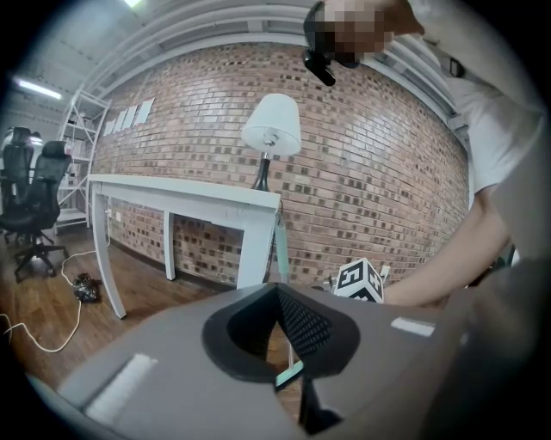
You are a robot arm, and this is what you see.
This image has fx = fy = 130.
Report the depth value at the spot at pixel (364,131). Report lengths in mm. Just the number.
762
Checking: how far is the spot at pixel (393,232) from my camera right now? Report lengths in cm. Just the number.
85.4
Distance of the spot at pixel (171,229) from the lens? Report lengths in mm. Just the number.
821
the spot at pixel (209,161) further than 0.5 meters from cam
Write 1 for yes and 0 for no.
1
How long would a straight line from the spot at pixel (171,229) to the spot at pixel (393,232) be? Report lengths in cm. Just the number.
174.6
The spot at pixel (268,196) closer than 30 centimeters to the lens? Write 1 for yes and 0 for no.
1
